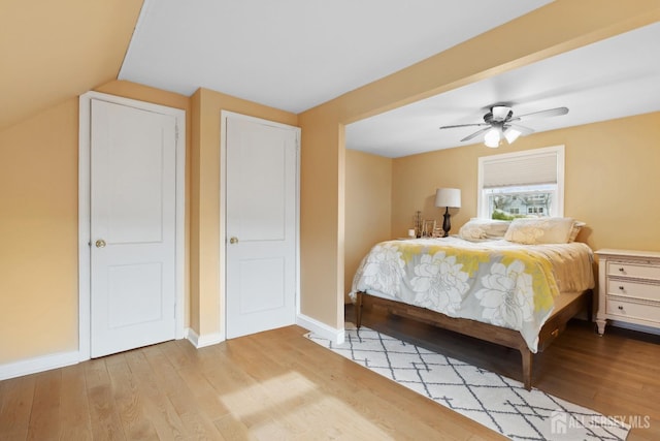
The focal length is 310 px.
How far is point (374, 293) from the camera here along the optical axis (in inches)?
127

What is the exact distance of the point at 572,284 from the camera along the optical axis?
2711 millimetres

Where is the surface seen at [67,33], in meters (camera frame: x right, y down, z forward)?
(-1.21, -0.86, 1.43)

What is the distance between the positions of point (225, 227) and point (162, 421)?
63.1 inches

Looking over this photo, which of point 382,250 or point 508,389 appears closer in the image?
point 508,389

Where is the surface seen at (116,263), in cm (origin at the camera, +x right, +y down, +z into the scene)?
(-178, 36, 259)

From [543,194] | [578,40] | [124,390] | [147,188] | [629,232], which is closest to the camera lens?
[578,40]

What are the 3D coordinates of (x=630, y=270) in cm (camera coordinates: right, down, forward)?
(287, 47, 296)

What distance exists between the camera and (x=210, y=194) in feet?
9.37

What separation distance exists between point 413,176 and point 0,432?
511cm

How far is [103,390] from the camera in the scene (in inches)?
81.3

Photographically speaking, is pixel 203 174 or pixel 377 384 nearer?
pixel 377 384

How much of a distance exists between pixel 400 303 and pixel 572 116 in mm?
2719

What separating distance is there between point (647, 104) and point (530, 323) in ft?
8.69

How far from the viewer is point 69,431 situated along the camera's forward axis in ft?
5.52

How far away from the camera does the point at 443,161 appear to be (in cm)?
485

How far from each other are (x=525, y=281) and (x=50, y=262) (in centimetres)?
348

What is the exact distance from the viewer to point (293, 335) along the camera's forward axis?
3127 millimetres

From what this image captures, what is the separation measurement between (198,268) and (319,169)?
1495mm

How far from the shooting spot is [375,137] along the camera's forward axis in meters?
4.15

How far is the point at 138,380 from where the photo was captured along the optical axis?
2.20 metres

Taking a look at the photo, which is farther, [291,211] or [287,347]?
[291,211]

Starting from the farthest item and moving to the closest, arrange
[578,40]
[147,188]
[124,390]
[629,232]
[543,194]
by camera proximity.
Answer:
[543,194] > [629,232] > [147,188] > [124,390] > [578,40]
